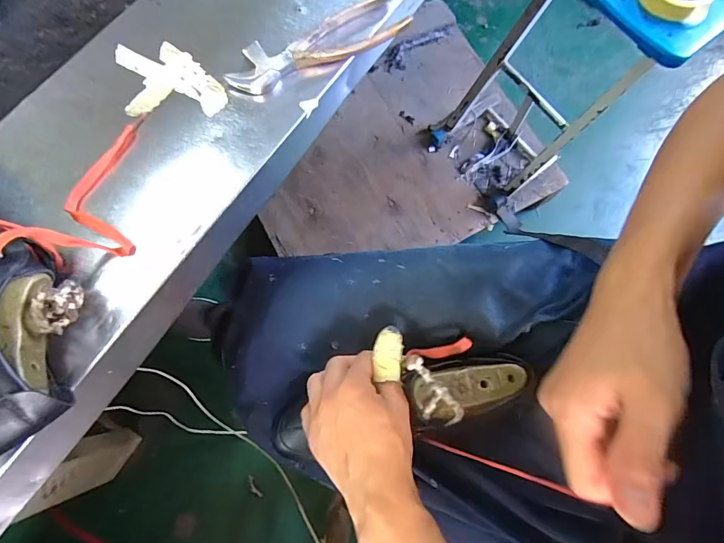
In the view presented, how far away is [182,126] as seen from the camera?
37.9cm

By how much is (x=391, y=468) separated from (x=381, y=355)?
0.100m

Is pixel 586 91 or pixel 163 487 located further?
pixel 586 91

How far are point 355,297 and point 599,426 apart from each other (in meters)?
0.249

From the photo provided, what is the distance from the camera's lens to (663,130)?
1.279 meters

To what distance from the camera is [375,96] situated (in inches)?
42.44

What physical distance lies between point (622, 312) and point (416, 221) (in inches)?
30.03

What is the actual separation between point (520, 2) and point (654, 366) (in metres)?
1.539

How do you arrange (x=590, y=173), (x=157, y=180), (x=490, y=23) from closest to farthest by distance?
(x=157, y=180) < (x=590, y=173) < (x=490, y=23)

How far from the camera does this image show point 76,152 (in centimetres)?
36.7

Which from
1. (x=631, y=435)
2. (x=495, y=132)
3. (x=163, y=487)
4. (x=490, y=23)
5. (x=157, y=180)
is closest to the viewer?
(x=631, y=435)

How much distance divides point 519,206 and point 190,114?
0.876 meters

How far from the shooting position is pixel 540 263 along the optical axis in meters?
0.436

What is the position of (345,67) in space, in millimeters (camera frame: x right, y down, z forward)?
(-17, -207, 411)

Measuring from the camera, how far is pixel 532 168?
0.941 m

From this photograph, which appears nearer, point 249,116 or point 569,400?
point 569,400

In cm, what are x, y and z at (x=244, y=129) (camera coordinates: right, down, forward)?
(-11.2, -13.7, 38.7)

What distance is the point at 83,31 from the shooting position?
1.445ft

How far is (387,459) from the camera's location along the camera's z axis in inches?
13.06

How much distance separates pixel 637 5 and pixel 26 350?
0.804 metres

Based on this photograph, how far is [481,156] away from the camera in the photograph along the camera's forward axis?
1059 millimetres

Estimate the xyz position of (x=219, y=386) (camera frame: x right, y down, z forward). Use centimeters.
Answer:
(-35.8, 28.9, 102.8)

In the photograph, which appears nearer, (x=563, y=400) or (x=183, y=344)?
(x=563, y=400)
